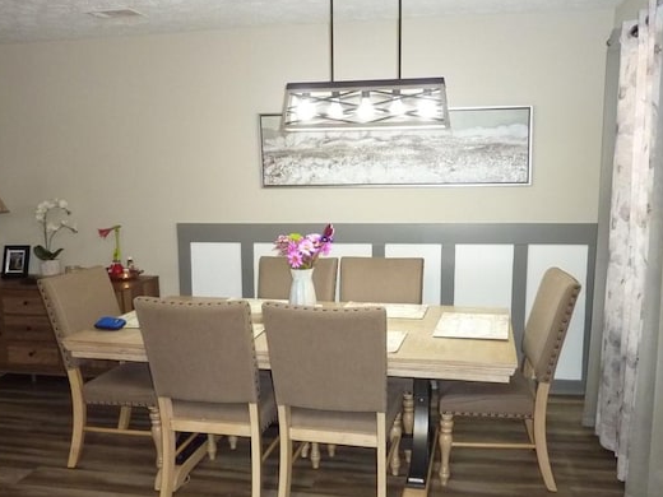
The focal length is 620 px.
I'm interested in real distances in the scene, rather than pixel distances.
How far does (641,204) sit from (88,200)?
148 inches

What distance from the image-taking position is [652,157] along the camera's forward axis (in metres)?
2.53

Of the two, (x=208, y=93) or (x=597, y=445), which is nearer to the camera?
(x=597, y=445)

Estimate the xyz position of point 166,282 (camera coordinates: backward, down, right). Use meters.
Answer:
(-4.61, 0.25, -1.22)

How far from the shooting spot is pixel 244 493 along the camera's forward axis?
9.29 ft

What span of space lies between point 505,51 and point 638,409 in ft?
7.85

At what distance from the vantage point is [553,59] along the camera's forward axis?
3.87m

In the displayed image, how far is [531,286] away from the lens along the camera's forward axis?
403 centimetres

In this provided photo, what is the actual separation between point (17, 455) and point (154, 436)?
0.96 m

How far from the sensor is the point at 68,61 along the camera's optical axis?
15.1 feet

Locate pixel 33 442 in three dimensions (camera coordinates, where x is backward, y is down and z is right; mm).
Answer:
(-3480, 1086, -1659)

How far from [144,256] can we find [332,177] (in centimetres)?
154

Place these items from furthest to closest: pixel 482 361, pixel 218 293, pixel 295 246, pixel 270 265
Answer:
1. pixel 218 293
2. pixel 270 265
3. pixel 295 246
4. pixel 482 361

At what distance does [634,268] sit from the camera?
2789 mm

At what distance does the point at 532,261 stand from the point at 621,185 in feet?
3.52

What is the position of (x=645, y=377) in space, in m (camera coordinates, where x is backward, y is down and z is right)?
(-2.47, 0.53, 1.28)

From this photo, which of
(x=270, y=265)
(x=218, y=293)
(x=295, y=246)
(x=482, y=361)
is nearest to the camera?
(x=482, y=361)

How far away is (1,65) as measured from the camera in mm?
4722

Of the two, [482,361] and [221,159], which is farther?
[221,159]

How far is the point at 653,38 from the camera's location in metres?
2.55

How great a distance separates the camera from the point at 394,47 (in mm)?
4069

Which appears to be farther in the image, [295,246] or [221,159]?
[221,159]

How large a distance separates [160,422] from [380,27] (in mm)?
2781
